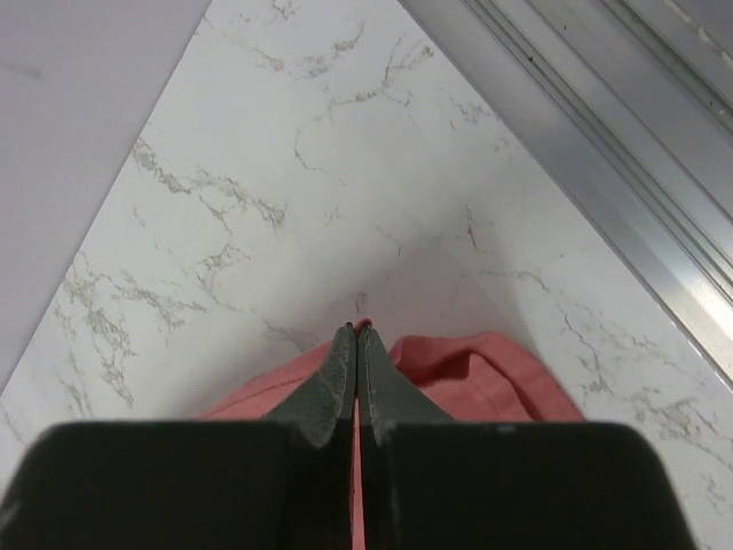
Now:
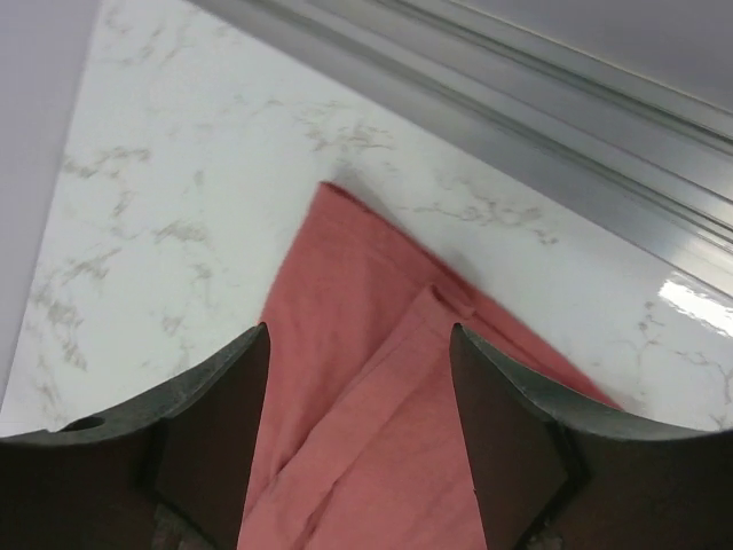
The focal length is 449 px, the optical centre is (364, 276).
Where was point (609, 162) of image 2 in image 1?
out of view
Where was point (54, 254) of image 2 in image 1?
[106, 255]
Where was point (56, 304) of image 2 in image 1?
[101, 313]
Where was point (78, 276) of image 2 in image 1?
[137, 302]
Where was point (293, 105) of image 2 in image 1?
[572, 304]
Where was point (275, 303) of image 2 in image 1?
hidden
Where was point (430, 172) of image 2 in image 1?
out of view
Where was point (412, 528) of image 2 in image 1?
out of view
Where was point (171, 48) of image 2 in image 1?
[365, 85]
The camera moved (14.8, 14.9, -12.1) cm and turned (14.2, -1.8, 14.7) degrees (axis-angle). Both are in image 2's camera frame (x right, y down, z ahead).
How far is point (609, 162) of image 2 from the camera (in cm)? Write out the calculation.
In image 1: out of view, so can't triangulate
Estimated depth: about 21.3 cm
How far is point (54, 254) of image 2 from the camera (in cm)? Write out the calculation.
In image 1: (106, 255)
Lens distortion: small
Corrected for the turn = (106, 255) rotated by (-14.2, 1.8, -14.7) degrees = (133, 432)
Disparity in y = 432 - 254 = 178 px
Pixels from centre = 432 - 276 = 156 px
Depth = (focal length * move down - pixels from centre * move ahead) / disparity = (449 * 14.9 - 156 * (-12.1)) / 178 = (6690.1 - (-1887.6)) / 178 = 8577.7 / 178 = 48.2 cm
